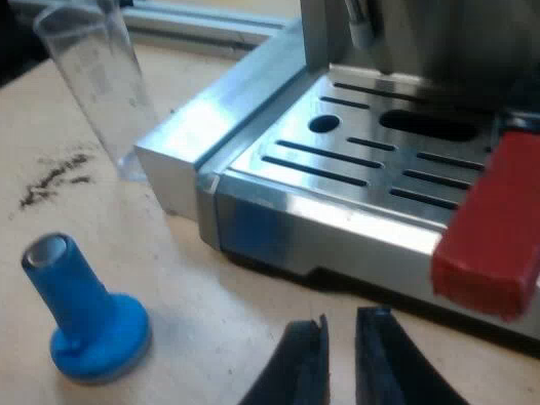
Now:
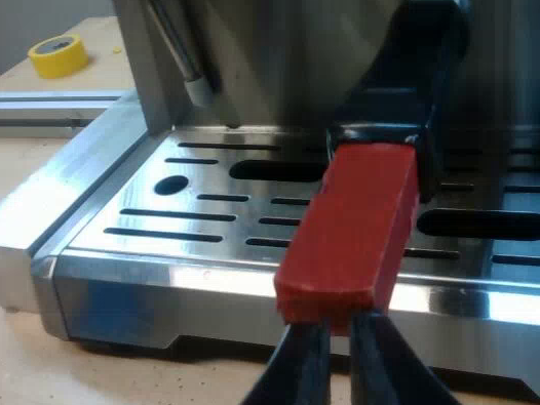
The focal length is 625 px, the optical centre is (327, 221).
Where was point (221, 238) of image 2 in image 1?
[366, 183]
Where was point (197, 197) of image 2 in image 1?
[347, 139]
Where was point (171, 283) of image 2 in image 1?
[317, 218]
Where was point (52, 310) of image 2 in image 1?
[209, 222]
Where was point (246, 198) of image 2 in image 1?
[393, 148]
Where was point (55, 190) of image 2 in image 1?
[220, 111]
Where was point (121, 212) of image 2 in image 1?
[277, 143]
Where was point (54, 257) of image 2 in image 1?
[216, 175]
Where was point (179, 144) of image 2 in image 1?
[334, 83]
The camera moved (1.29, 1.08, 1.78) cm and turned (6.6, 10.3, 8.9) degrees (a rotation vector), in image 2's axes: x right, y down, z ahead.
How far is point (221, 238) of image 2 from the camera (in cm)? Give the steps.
Match in image 1: (366, 183)
Lens distortion: small
With the camera's turn undone = (366, 183) rotated by (-6.6, -10.3, -8.9) degrees = (253, 258)
Parallax in x = 253 − 221 = 32 px
Pixels from centre = 253 − 327 = -74 px
Depth = (focal length × move right − pixels from centre × move ahead) / parallax = (625 × 1.29 − (-74) × 1.78) / 32 = (806.25 − (-131.72)) / 32 = 937.97 / 32 = 29.3 cm
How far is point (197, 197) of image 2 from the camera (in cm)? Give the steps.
Match in image 1: (347, 139)
Lens distortion: small
With the camera's turn undone = (347, 139) rotated by (-6.6, -10.3, -8.9) degrees = (227, 217)
Parallax in x = 227 − 197 = 30 px
Pixels from centre = 227 − 327 = -100 px
Depth = (focal length × move right − pixels from centre × move ahead) / parallax = (625 × 1.29 − (-100) × 1.78) / 30 = (806.25 − (-178)) / 30 = 984.25 / 30 = 32.8 cm
